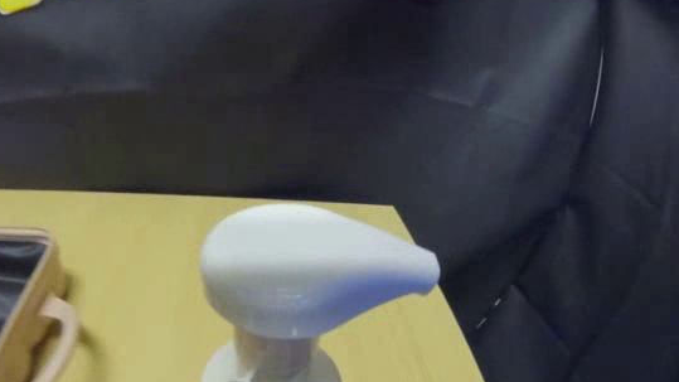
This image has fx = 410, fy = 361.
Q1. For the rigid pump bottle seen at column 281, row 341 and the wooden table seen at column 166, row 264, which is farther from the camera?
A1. The wooden table.

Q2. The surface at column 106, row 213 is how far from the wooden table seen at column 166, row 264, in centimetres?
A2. Roughly 17.2 centimeters.

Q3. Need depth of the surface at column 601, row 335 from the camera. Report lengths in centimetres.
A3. Roughly 60.7 centimeters.

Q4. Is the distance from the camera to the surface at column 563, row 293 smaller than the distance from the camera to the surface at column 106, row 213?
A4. No.

